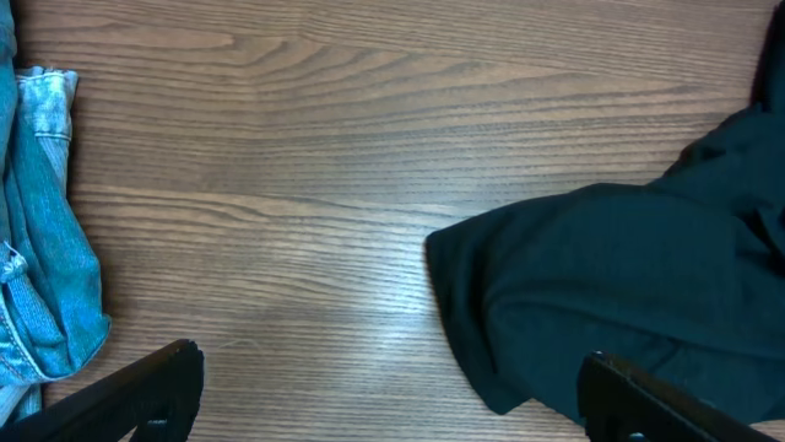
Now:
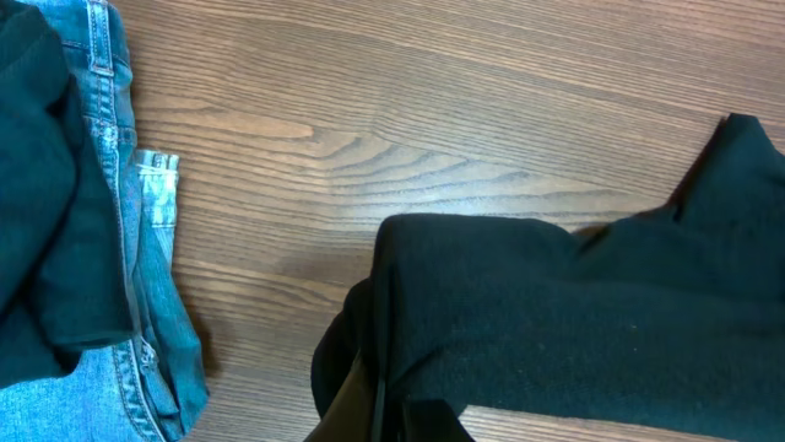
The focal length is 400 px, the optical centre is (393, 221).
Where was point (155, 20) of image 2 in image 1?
out of view
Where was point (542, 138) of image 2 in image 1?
[491, 27]
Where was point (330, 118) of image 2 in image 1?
[252, 25]
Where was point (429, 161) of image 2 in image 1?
[367, 59]
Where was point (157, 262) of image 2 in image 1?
[41, 173]
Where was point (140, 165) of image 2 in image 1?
[25, 77]
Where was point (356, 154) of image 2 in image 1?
[283, 58]
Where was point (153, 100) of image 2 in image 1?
[48, 20]
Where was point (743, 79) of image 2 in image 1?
out of view
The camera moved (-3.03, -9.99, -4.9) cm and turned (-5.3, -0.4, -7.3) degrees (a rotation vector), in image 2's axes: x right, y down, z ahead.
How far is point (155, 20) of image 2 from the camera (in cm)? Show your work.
In image 1: out of view, so can't triangulate
Depth ~ 32.1 cm
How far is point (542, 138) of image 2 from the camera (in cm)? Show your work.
In image 1: (491, 27)
Lens distortion: small
Without the rotation = (491, 27) rotated by (5.3, 0.4, 7.3) degrees = (526, -6)
Parallax in y = -6 - 138 = -144 px
Pixels from centre = -6 - 221 = -227 px
Depth = (focal length * move down - pixels from centre * move ahead) / parallax = (400 * (-9.99) - (-227) * (-4.9)) / (-144) = (-3996 - 1112.3) / (-144) = -5108.3 / (-144) = 35.5 cm
